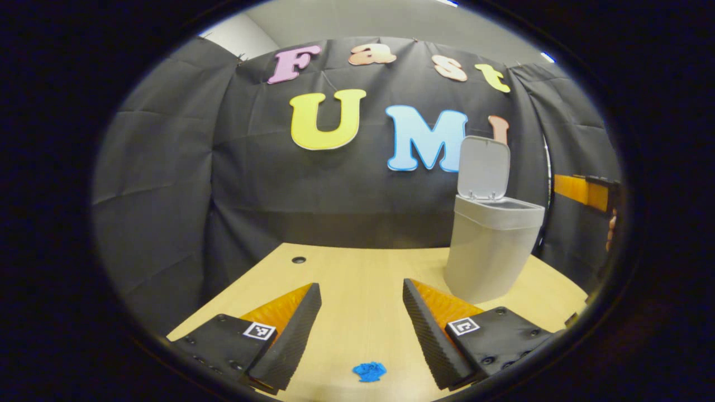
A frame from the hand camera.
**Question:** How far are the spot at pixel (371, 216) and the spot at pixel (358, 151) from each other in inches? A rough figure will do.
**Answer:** 13

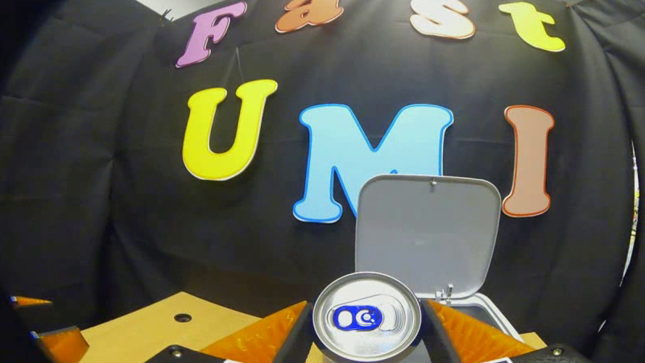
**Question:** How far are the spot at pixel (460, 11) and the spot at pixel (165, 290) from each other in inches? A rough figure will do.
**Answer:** 53

